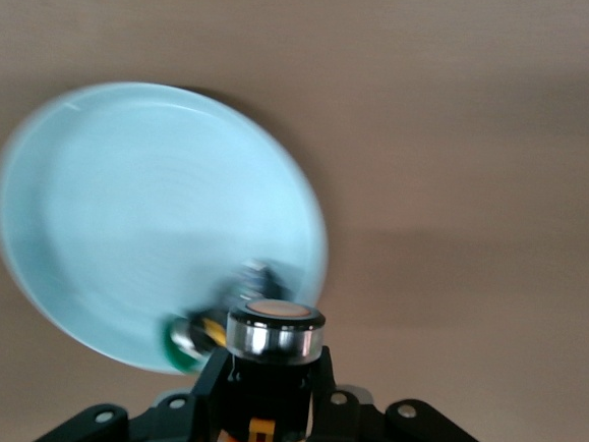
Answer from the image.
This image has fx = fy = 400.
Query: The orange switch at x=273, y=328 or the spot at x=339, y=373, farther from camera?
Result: The spot at x=339, y=373, I'd say.
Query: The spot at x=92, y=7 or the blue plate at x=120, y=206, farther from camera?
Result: The blue plate at x=120, y=206, I'd say.
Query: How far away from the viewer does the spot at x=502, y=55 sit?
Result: It's 0.206m away.
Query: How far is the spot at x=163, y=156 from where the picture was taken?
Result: Roughly 0.225m.
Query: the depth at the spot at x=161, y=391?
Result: It's 0.303m away.
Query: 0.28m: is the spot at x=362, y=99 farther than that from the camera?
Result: nope
